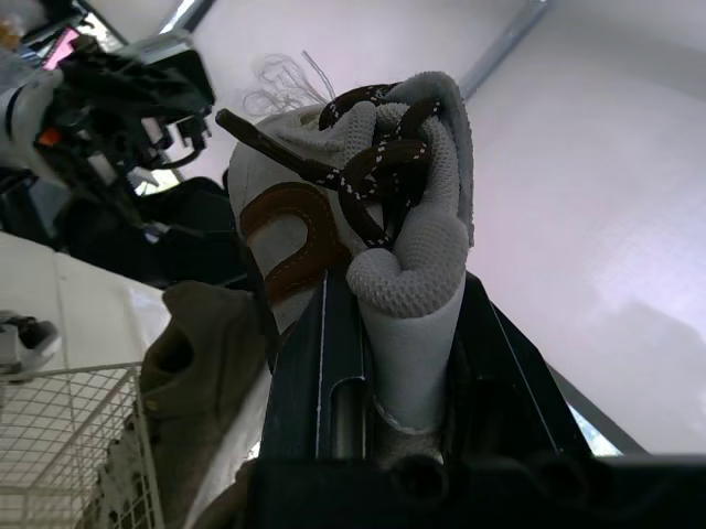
Comparing the spot at pixel 660,384 and the small grey shoe at 353,208, the more distant object is the spot at pixel 660,384.
Comparing the spot at pixel 441,451 and the spot at pixel 193,52, the more distant object is the spot at pixel 193,52.
Comparing the spot at pixel 678,241 and the spot at pixel 41,338, the more distant object is the spot at pixel 678,241.
